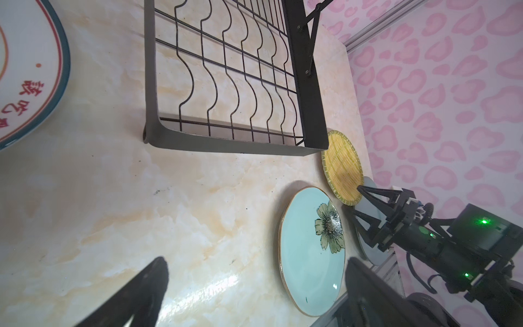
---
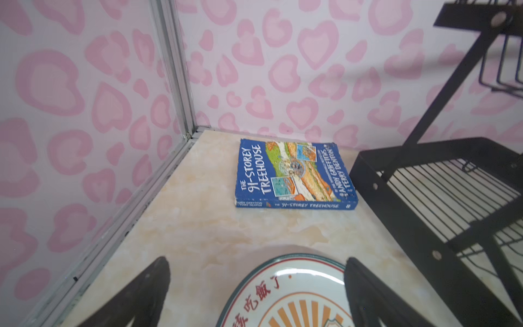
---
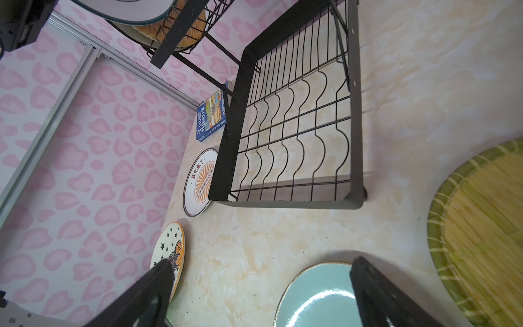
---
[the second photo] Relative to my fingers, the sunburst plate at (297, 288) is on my right.
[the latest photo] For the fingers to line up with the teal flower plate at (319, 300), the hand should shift 7.8cm right.
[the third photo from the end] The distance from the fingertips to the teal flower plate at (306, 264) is 27.6cm.
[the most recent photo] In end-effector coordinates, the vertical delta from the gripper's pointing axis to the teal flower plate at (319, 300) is 16.2cm down.
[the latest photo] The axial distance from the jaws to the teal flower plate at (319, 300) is 7.3cm.
